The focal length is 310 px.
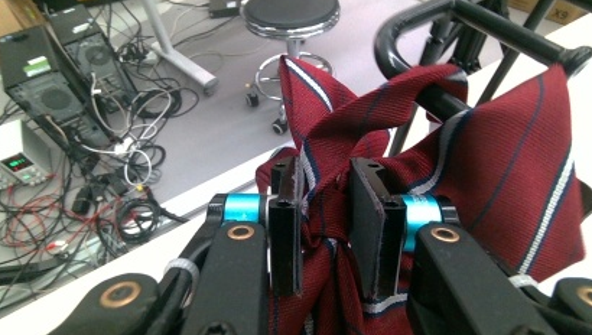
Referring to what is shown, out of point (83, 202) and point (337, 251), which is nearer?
point (337, 251)

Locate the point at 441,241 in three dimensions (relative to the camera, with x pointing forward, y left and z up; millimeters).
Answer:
(66, -31, -16)

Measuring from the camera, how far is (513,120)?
3.15 inches

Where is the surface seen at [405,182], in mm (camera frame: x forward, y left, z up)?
(99, -34, -5)

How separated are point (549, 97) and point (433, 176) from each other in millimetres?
35

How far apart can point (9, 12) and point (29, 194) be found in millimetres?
1074

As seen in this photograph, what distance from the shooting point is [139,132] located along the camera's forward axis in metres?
1.307

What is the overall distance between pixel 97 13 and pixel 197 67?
1.185m

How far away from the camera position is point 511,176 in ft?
0.269

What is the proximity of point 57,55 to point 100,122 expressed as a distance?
261 millimetres

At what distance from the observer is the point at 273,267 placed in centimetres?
7.9

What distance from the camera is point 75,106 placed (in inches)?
43.32

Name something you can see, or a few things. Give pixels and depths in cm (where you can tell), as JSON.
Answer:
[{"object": "black rack", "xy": [487, 29]}, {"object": "striped red necktie", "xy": [494, 184], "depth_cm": 8.4}]

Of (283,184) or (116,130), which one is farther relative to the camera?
(116,130)

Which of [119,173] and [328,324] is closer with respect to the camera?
[328,324]

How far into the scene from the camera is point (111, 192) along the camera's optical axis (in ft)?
3.694

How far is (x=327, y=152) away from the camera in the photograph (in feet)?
0.333

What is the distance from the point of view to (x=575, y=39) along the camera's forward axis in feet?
1.483
